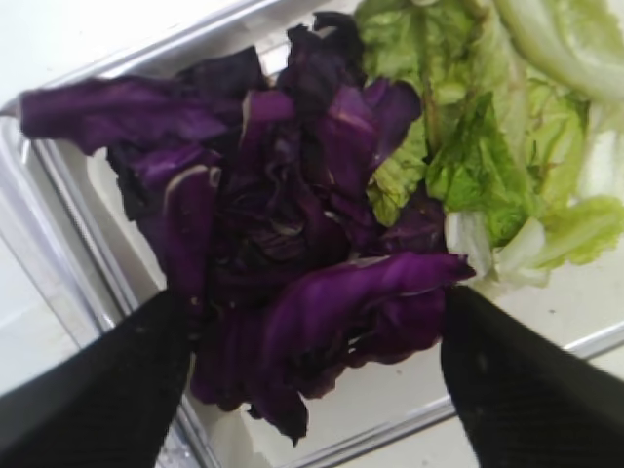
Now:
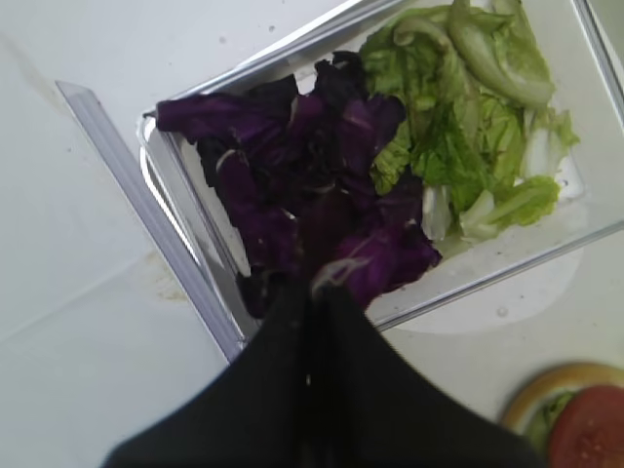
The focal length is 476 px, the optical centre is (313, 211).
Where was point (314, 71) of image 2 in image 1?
[286, 41]
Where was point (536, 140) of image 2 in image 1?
[600, 146]
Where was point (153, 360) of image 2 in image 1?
hidden
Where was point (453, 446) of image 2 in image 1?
on the gripper
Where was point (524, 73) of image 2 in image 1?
[594, 52]
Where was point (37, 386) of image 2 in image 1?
out of view
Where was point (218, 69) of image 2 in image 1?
[142, 35]
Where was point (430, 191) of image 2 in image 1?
[454, 219]
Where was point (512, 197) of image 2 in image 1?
[569, 231]
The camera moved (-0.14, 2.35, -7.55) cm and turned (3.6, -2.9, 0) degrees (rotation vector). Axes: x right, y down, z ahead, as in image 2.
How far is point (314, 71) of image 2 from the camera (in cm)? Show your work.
Match in image 1: (286, 41)
Lens distortion: small
Without the rotation = (286, 41) rotated by (-3.6, 2.9, 0) degrees = (310, 74)
Parallax in x = 310 - 314 = -4 px, too small to triangulate
Estimated depth ≈ 24.8 cm
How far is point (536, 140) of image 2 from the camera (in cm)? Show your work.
Match in image 1: (600, 146)
Lens distortion: small
Without the rotation = (600, 146) rotated by (-3.6, 2.9, 0) degrees = (632, 175)
Parallax in x = 632 - 536 = 96 px
Pixels from centre = 632 - 313 = 319 px
Depth = (focal length × move right - pixels from centre × move ahead) / parallax = (476 × (-0.14) - 319 × (-7.55)) / 96 = (-66.64 - (-2408.45)) / 96 = 2341.81 / 96 = 24.4 cm
